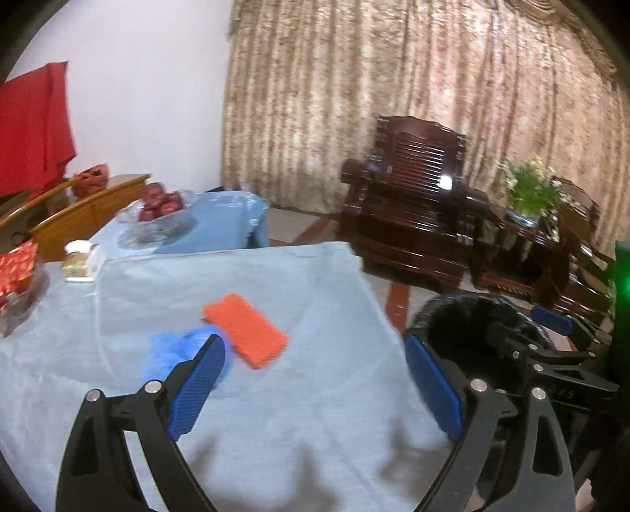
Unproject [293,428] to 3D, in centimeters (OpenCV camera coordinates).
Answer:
(-2.3, 17.6, 22.2)

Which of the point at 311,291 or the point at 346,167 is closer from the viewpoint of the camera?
the point at 311,291

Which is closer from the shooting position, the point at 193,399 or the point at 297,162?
the point at 193,399

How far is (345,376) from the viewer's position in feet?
0.93

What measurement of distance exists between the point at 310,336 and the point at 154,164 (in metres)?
1.94

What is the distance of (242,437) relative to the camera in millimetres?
206

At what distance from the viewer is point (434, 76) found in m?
1.26

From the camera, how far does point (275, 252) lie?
1.640 ft

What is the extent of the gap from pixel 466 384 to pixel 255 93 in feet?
8.29

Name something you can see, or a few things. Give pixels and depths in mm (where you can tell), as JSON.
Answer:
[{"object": "light-blue tablecloth", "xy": [276, 414], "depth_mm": 236}, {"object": "potted plant", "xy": [529, 197]}, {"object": "small white container", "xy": [81, 256]}, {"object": "red packet", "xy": [18, 264]}]

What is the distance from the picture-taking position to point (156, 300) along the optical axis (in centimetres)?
37.0

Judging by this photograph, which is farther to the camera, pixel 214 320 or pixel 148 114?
pixel 148 114

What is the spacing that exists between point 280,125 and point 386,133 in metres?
0.99

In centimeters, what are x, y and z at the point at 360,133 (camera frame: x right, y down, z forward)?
(37.3, -111.3, 174.8)

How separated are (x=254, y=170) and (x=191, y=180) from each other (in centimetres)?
62.8

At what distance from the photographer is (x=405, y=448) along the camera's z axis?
197 millimetres

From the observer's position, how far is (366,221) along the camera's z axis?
4.223 ft

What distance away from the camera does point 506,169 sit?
1050 mm
